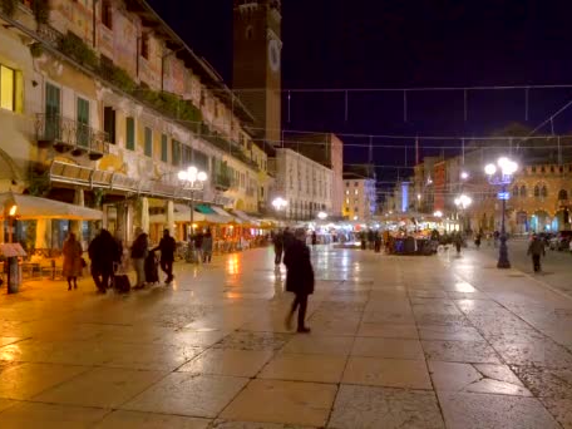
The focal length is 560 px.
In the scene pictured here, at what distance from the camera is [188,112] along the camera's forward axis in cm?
3242

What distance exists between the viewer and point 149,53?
95.1ft

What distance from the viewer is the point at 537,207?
76.6 metres

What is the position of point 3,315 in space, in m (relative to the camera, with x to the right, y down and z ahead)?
(-5.12, 1.83, 10.62)

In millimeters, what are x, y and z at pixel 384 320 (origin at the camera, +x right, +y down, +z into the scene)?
(1745, 1878, 9905)

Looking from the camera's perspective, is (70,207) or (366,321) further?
(70,207)

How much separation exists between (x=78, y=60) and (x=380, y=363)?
17614mm

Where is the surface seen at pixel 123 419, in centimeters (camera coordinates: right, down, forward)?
(-140, 178, 500)

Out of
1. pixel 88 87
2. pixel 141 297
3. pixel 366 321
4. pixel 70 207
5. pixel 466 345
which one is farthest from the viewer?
pixel 88 87

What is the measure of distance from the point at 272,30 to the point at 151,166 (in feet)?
140

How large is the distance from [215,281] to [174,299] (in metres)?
4.06

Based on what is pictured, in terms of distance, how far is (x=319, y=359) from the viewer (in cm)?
707

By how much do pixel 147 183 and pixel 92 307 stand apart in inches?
544

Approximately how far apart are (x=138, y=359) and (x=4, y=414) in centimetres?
207

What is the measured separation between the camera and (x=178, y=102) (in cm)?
3080

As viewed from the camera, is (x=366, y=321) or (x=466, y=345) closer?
(x=466, y=345)

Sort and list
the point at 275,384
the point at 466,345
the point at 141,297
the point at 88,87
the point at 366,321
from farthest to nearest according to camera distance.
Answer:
the point at 88,87 → the point at 141,297 → the point at 366,321 → the point at 466,345 → the point at 275,384

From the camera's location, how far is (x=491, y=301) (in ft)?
40.7

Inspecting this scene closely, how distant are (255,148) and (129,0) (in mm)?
30980

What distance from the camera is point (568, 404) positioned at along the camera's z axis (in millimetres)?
5278

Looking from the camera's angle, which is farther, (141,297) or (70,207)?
(70,207)

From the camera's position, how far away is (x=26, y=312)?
1093cm

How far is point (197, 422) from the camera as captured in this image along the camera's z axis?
16.2ft
